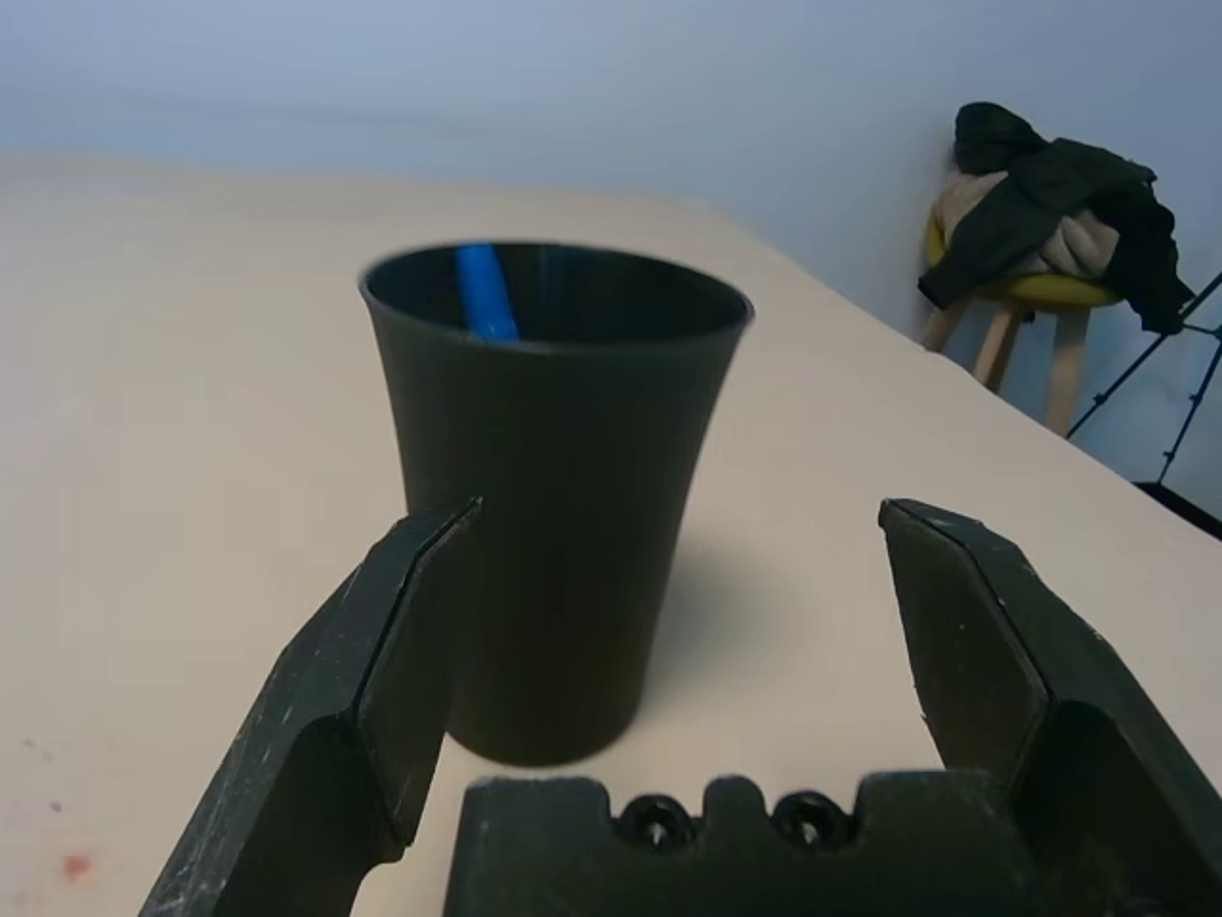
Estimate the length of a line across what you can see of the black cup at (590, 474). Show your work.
Actual size: about 12.5 cm
Endpoints: (545, 245), (637, 704)
Apparent size = sqrt((637 - 545)^2 + (704 - 245)^2) = 468 px
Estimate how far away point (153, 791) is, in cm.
17.2
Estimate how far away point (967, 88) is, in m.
1.395
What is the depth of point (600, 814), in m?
0.061
